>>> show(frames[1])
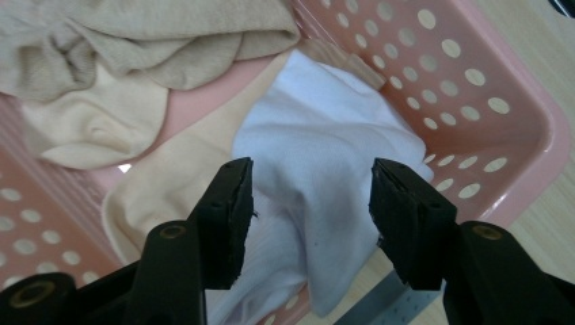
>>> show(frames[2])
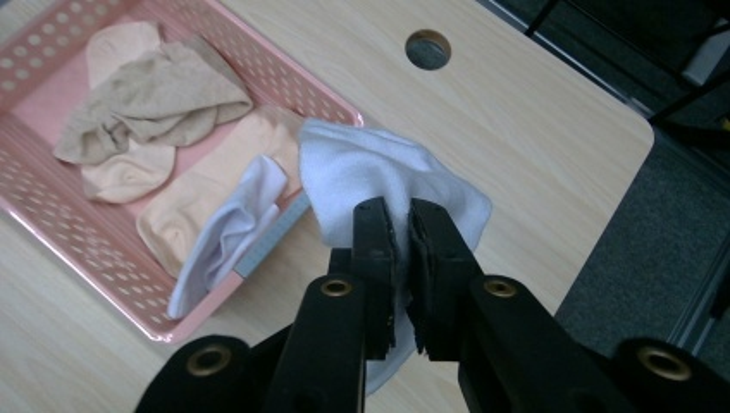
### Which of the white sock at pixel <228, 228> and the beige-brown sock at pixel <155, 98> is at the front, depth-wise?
the white sock

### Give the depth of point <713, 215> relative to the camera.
109.3cm

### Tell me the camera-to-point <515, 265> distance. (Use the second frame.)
35.3cm

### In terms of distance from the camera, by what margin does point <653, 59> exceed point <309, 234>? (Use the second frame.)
66.3cm

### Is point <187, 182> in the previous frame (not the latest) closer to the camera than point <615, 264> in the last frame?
yes

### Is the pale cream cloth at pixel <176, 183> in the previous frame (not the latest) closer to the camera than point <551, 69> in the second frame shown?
yes

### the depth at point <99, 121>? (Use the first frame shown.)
16.8cm

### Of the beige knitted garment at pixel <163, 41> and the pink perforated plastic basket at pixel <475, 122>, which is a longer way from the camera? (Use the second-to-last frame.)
the beige knitted garment

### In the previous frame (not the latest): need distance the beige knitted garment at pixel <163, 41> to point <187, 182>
7.8cm

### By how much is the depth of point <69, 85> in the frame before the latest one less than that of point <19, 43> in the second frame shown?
15.6cm

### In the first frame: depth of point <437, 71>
13.1cm

